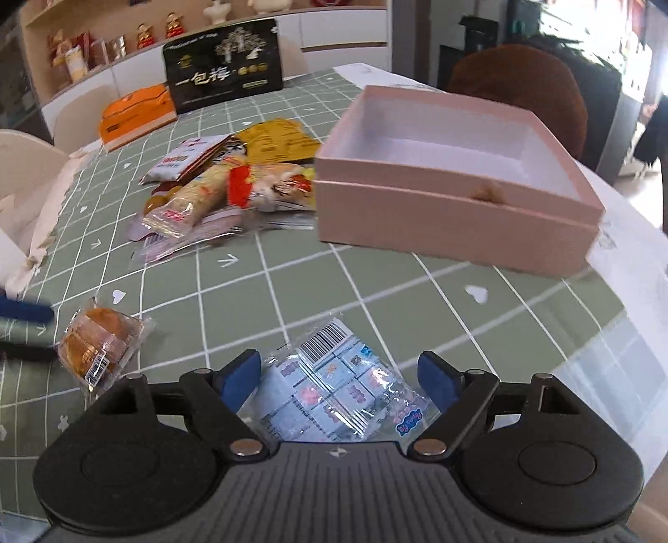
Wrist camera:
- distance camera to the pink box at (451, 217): 184 mm
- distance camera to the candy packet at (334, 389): 117 mm
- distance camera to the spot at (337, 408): 113 mm
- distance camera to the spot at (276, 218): 250 mm
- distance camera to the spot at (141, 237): 249 mm
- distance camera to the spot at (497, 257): 198 mm
